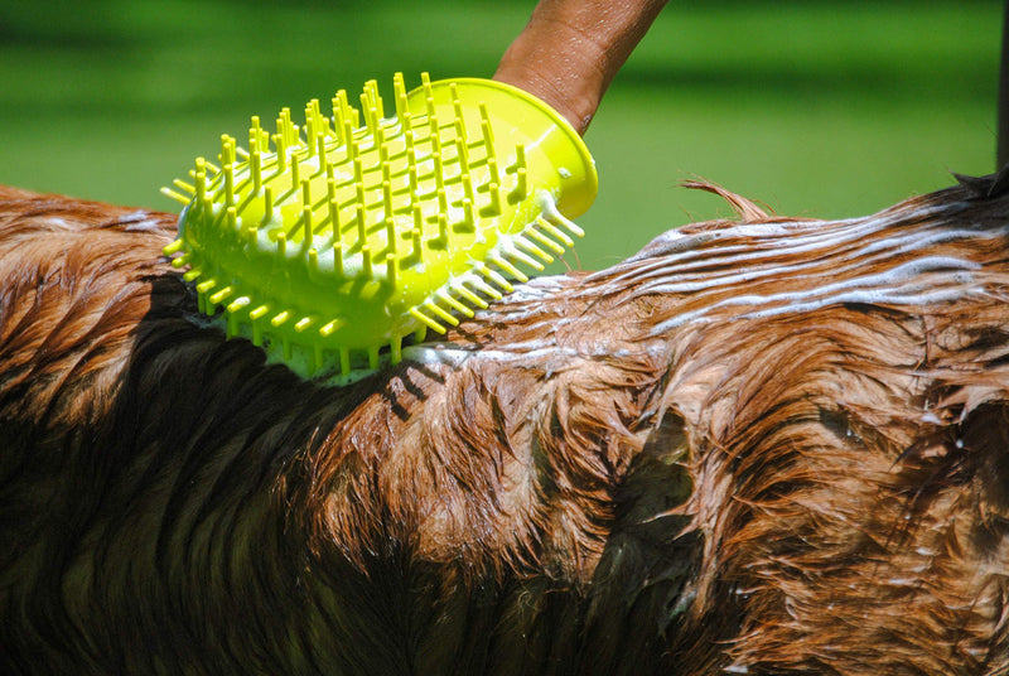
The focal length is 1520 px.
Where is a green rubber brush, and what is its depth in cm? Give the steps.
Location: (379, 217)
Edge pixels: (186, 278), (590, 157)
Size in pixels = sqrt((590 - 186)**2 + (278 - 157)**2) = 422 px
True size ~ 15.5 cm
Distance from the camera = focal length * true size / size in pixels = 1520 * 15.5 / 422 = 55.8 cm
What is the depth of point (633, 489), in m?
0.52
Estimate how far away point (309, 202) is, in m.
0.55
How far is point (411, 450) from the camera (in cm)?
55.1
